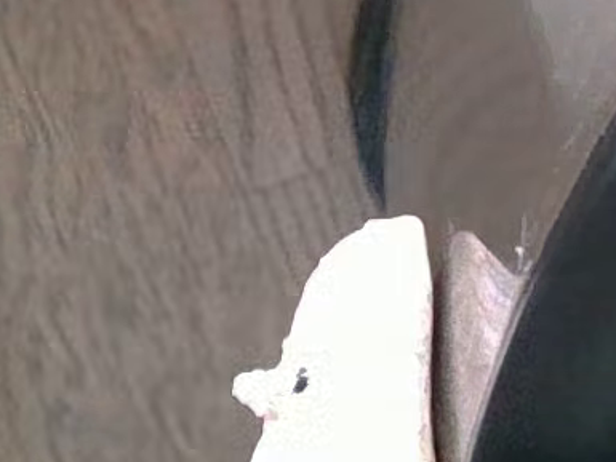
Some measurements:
| the point at (52, 147) depth (from camera) (cm) | 51.4 |
| the point at (325, 194) z distance from camera (cm) | 51.4 |
| the point at (52, 147) ↔ the point at (285, 133) distance (cm) | 11.0 |
| depth at the point at (333, 26) (cm) | 49.6 |
| camera depth of the point at (68, 440) (cm) | 54.8 |
| the point at (168, 264) observed depth (cm) | 52.6 |
